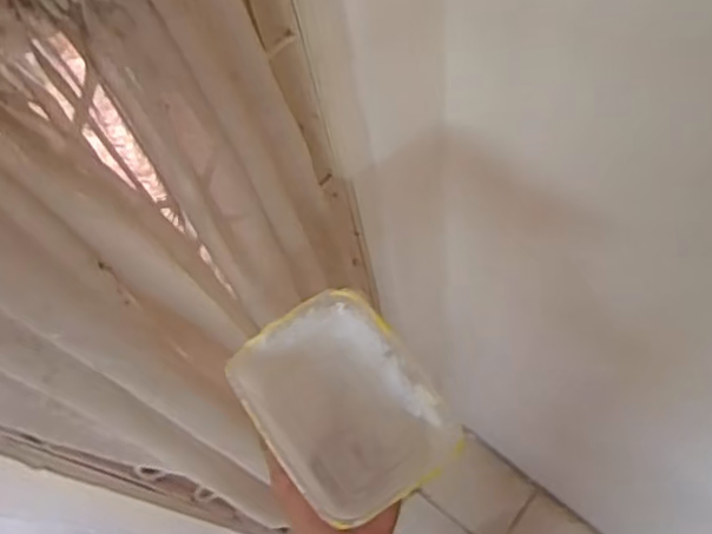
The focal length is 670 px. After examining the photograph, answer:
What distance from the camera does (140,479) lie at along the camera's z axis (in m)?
0.850

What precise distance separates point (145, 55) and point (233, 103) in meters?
0.111

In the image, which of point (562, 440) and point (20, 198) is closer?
point (20, 198)

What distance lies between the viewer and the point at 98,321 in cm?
50.9

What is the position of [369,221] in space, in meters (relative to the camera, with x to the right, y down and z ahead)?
(0.023, -0.060, 0.885)

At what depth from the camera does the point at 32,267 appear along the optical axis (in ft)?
1.458

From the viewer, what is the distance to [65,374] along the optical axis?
518mm

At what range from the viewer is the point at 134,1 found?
39.9 cm

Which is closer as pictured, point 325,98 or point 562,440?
point 325,98

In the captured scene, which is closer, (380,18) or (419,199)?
(380,18)

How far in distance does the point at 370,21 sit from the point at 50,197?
0.314 meters

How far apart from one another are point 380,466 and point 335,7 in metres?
0.381

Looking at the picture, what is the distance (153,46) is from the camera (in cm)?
42.3

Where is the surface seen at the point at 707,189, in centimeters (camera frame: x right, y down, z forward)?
(41.2, -9.1, 72.3)

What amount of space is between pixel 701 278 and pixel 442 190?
1.291ft

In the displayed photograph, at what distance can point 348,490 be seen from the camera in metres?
0.551

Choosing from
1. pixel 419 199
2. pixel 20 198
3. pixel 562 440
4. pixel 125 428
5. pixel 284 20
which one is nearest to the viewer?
pixel 20 198

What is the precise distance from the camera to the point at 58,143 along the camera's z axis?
425 millimetres

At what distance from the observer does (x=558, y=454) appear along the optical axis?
1746mm

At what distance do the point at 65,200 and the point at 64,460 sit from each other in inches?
13.61

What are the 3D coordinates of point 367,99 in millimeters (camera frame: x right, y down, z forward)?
(15, -171, 694)

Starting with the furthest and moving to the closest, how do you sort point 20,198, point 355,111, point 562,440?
point 562,440 > point 355,111 > point 20,198

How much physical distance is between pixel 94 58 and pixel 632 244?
646 millimetres
